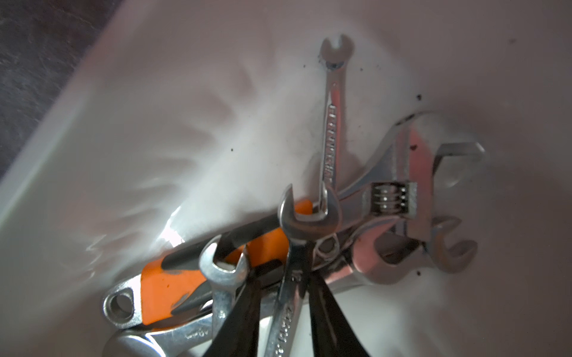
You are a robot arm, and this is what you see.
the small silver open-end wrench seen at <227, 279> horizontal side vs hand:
left
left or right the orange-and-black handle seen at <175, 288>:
left
